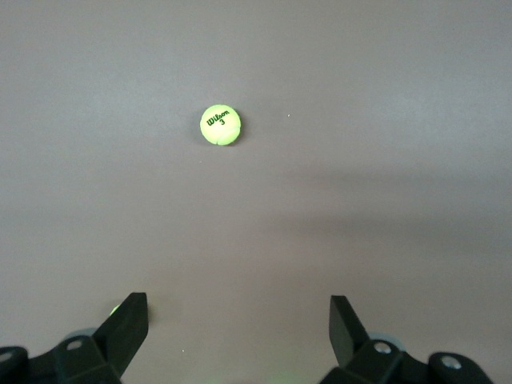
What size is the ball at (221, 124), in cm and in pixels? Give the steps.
Actual size ~ 7.0 cm
Opposite edges: (199, 124), (241, 124)
Size in pixels = 241 - 199 = 42 px
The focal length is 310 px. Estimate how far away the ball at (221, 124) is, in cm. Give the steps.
Depth = focal length * actual size / size in pixels = 310 * 7.0 / 42 = 51.7 cm
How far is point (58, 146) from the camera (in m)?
0.580
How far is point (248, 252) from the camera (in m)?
0.619
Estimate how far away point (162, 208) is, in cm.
60.2
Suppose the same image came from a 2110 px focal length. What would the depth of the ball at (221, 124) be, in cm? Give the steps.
Depth = focal length * actual size / size in pixels = 2110 * 7.0 / 42 = 351.7 cm
